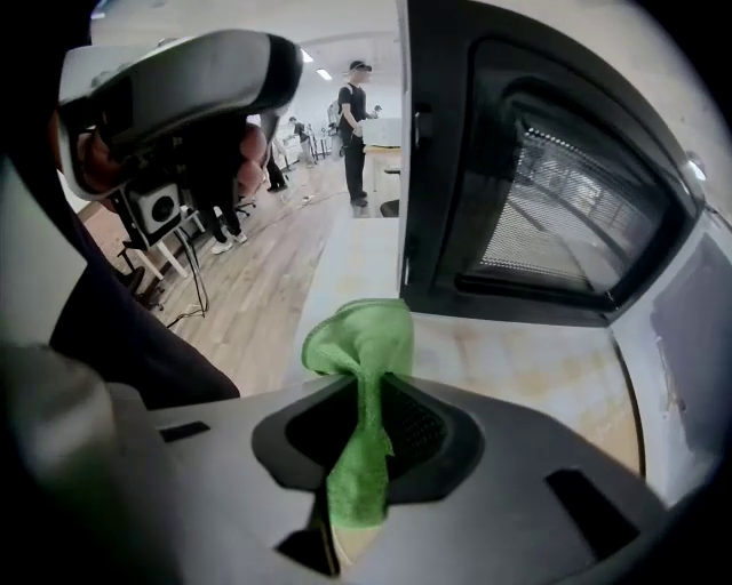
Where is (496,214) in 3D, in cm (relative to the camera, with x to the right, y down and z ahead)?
(9.1, -5.4, 10.0)

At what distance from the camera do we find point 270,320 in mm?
1097

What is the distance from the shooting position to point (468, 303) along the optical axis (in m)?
0.16

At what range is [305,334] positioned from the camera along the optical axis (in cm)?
18.7

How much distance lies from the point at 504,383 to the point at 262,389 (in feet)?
3.56

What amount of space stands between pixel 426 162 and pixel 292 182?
4283mm

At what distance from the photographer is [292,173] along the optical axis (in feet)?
12.41

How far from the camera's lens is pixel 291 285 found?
4.314 feet

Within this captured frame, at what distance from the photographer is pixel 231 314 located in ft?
3.73

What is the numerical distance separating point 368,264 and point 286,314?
1062 mm

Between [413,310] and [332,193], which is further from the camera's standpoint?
[332,193]

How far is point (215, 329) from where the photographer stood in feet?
3.45

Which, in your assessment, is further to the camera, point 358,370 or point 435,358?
point 435,358

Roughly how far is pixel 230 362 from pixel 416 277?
1280 millimetres

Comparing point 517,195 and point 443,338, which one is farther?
point 443,338

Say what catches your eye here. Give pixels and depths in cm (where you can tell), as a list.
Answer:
- beige mat [538,366]
- green cloth [360,337]: 11.1 cm

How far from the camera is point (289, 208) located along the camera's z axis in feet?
7.70

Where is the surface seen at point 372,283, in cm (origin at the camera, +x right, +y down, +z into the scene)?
(0.6, -0.9, 23.1)
